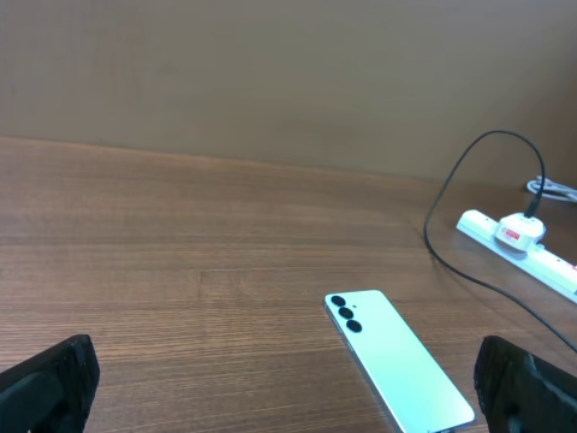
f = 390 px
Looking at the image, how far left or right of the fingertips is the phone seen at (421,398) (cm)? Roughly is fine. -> Around 10 centimeters to the right.
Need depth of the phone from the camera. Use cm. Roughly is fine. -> About 30 centimeters.
